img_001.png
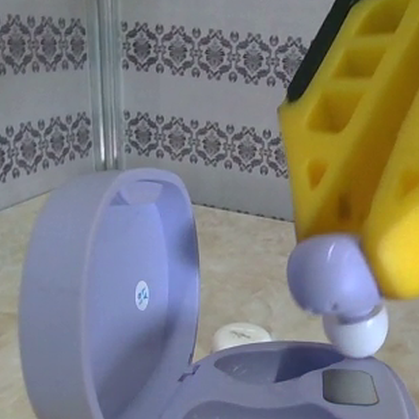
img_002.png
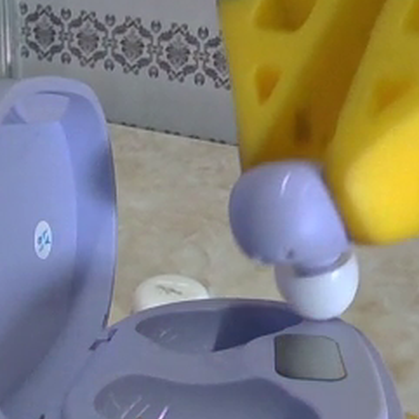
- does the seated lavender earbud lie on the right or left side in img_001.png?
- Right.
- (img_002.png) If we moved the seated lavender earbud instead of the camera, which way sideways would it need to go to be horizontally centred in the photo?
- Left.
